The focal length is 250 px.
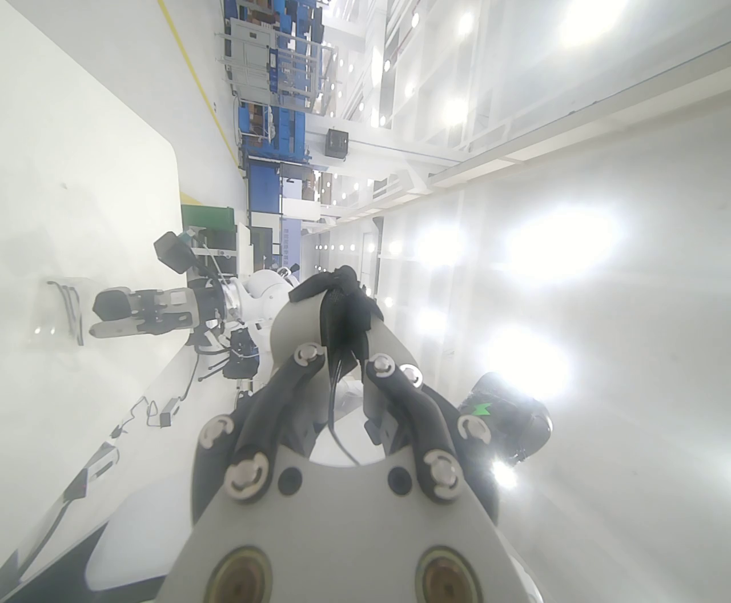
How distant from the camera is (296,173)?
285.67 inches

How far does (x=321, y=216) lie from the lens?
8445 mm

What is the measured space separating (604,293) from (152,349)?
276.01 inches

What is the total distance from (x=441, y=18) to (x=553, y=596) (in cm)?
1391.8

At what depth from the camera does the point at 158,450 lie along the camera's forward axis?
2.257 metres

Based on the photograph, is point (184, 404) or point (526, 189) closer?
point (184, 404)

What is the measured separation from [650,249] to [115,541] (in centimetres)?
695.0

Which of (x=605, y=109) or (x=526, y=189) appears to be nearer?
(x=605, y=109)

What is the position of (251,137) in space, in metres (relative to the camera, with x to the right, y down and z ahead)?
(-2.414, -3.912, 6.154)

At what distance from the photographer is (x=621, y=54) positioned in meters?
4.193

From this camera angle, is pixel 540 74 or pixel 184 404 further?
pixel 540 74

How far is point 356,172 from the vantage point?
7.671m

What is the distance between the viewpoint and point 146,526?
1.352ft

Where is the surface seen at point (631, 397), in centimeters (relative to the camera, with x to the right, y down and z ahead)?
(524.8, 183.3, 477.8)

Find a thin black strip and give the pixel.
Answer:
(342, 297)

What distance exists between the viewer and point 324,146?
6836 millimetres

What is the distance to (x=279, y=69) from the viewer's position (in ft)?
15.662

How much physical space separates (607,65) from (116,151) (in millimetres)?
7224
